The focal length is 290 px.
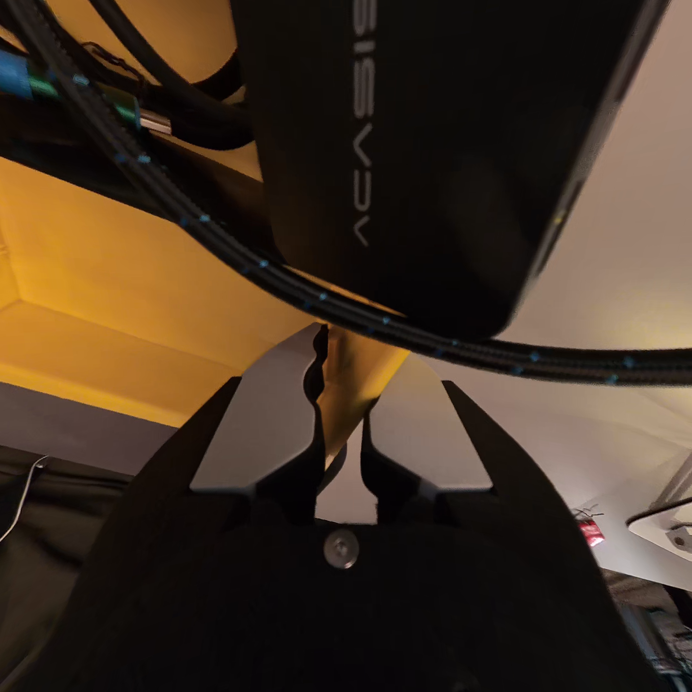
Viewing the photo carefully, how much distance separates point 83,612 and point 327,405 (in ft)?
0.294

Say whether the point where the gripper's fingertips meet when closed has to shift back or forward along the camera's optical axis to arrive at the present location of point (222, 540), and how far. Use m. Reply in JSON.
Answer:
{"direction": "back", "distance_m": 0.094}

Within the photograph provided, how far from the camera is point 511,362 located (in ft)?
0.200

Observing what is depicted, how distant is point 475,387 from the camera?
0.226 meters

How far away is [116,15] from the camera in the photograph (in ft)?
0.277

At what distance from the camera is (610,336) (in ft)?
0.634

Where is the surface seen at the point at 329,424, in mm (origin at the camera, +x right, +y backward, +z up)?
(-7, -118, -32)

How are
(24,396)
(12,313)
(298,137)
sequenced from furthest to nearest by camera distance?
(24,396) > (12,313) > (298,137)

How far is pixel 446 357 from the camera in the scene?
0.065m

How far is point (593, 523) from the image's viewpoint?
1.364ft

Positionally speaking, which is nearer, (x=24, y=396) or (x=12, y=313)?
(x=12, y=313)

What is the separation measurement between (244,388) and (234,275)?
0.106m

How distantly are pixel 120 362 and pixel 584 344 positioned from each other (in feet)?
1.020

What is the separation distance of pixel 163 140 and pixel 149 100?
14 millimetres

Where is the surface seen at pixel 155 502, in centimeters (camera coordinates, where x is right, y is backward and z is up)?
(-4.0, -6.1, -3.3)

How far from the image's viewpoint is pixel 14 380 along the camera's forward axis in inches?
6.76

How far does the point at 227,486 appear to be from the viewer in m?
0.064

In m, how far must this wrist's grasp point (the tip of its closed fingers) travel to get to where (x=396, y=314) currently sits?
0.080

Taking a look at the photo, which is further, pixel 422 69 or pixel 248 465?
pixel 248 465

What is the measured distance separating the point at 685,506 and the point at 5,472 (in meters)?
0.825

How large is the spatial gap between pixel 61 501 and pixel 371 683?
1.559 ft

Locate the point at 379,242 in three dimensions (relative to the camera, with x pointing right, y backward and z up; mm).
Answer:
(7, -60, 22)

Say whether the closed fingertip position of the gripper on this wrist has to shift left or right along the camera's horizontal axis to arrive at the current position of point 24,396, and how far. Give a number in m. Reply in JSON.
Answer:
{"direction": "left", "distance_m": 0.277}

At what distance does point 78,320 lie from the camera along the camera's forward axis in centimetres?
19.9

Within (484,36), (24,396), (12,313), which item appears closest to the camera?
(484,36)

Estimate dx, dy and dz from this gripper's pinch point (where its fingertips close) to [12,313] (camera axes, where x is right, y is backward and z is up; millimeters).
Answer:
(-211, -40, 14)

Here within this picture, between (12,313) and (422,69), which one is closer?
(422,69)
